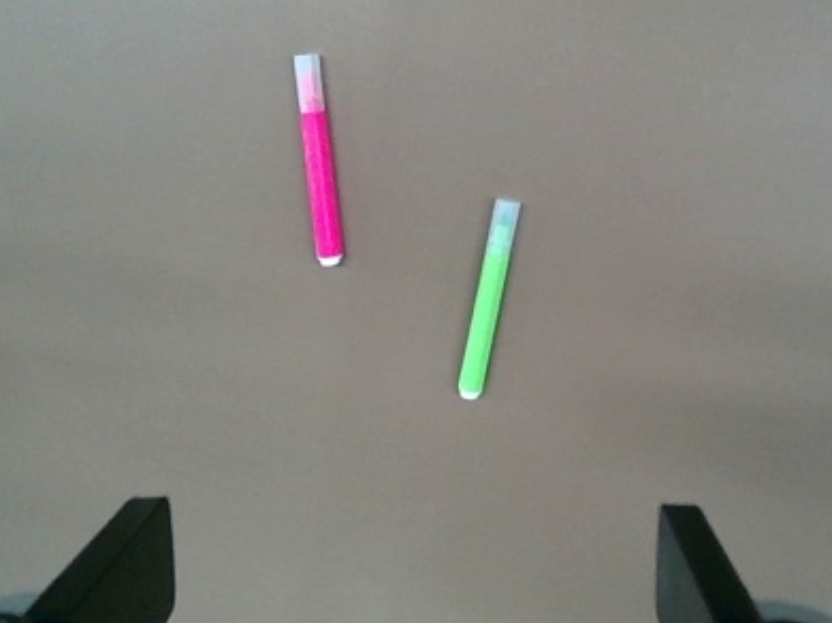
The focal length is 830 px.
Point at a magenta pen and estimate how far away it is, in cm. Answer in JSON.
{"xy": [321, 163], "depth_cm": 51.4}
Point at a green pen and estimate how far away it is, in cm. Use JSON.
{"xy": [489, 301], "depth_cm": 52.4}
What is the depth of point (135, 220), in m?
0.541
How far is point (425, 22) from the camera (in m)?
0.504
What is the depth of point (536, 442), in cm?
54.8
